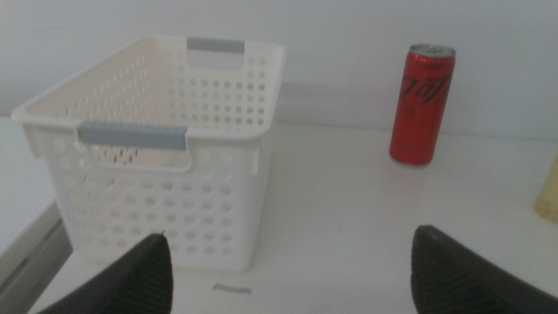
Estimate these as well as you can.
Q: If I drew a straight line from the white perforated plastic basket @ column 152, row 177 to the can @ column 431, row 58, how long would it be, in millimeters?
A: 327 mm
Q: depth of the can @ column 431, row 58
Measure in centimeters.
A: 44.1 cm
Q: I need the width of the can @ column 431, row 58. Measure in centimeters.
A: 5.4 cm
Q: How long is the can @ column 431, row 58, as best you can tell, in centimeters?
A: 15.1 cm
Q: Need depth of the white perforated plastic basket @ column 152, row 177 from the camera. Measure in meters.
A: 0.288 m
